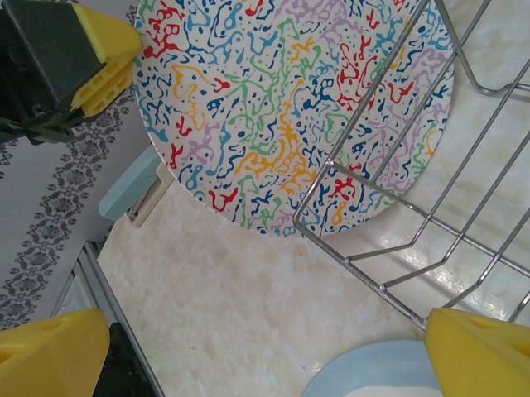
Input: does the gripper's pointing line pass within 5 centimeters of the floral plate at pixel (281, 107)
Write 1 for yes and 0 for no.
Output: 1
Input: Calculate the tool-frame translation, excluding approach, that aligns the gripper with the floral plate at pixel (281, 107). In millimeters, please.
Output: 13 millimeters right and 28 millimeters up
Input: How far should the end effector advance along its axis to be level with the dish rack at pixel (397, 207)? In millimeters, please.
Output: 186 millimeters
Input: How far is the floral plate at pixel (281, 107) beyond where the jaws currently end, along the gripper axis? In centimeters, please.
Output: 19.0 centimeters
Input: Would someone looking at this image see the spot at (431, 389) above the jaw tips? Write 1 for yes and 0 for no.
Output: 0
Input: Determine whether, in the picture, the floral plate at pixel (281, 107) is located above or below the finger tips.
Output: above
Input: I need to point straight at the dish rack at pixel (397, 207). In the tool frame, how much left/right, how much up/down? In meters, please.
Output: 0.117 meters right and 0.056 meters down
